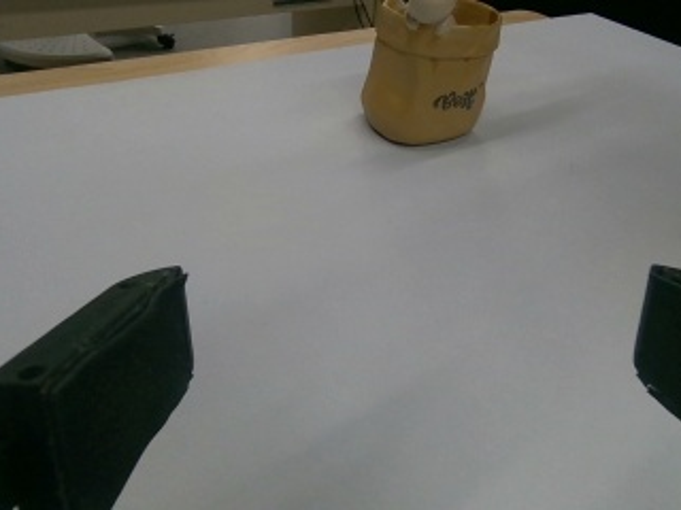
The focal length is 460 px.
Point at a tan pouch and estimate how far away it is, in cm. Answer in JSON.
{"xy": [424, 86], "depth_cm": 28.4}
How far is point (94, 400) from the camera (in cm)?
6.2
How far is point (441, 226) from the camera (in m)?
0.25
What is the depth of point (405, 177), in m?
0.29
